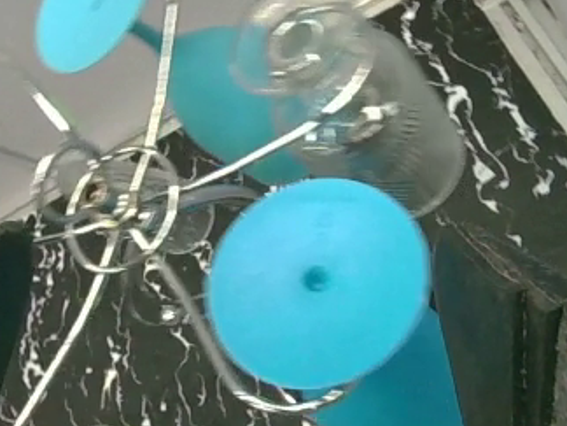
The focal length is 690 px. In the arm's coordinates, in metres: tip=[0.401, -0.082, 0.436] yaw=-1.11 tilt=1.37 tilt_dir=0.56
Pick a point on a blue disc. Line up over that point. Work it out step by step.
Blue disc: pixel (321, 274)
Spot straight below the gripper: (352, 319)
Gap right in the picture ≈ -0.012 m
Gap up in the picture ≈ 0.018 m
Picture right, in the arm's axes = (cos(yaw), sin(yaw)) = (cos(-1.11), sin(-1.11)) = (0.445, -0.896)
Picture up, in the arm's axes = (-sin(yaw), cos(yaw)) = (0.896, 0.445)
Move = gap right × picture right + gap up × picture up = -0.012 × (0.445, -0.896) + 0.018 × (0.896, 0.445) = (0.011, 0.019) m
New position = tip + move = (0.401, -0.082) + (0.011, 0.019) = (0.412, -0.063) m
Length of the move = √(0.011² + 0.019²) = 0.022 m
Lined up already (within 0.02 m)? 0.022 ≥ 0.02, so no
